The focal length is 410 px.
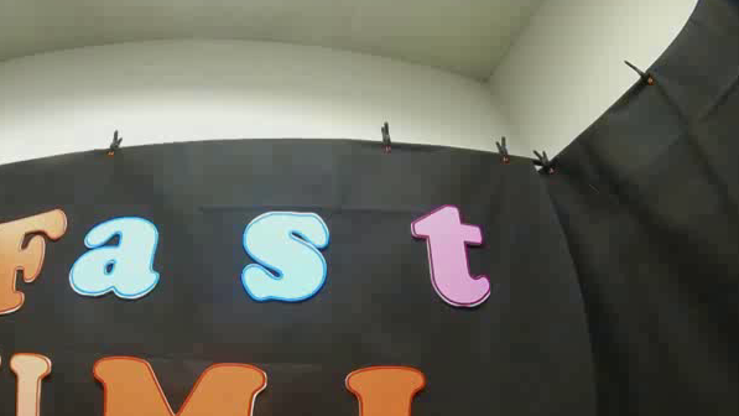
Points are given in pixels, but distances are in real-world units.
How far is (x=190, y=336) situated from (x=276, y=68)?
1.790m

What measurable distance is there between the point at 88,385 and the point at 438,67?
2.693 m

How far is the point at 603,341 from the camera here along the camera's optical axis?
82.4 centimetres

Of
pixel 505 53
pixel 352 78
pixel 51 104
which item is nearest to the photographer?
pixel 51 104

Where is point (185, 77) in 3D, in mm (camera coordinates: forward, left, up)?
(1806, 843, 806)

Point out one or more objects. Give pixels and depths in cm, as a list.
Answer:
- black cloth back wall (550, 405): 70.6 cm

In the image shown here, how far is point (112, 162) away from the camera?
0.935 meters

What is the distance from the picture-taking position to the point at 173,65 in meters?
1.857

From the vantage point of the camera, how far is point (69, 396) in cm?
52.0

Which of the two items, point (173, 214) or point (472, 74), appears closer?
point (173, 214)

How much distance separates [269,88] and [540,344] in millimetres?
1708

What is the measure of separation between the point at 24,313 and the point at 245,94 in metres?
1.497

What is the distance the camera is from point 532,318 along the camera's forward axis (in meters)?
0.833

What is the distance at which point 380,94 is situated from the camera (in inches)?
83.21

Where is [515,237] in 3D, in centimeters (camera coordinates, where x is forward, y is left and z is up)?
(98.1, -37.0, -6.2)

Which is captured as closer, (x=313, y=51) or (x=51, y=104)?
(x=51, y=104)

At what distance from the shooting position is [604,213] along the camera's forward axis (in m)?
1.060

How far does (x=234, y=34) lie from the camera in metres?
2.102
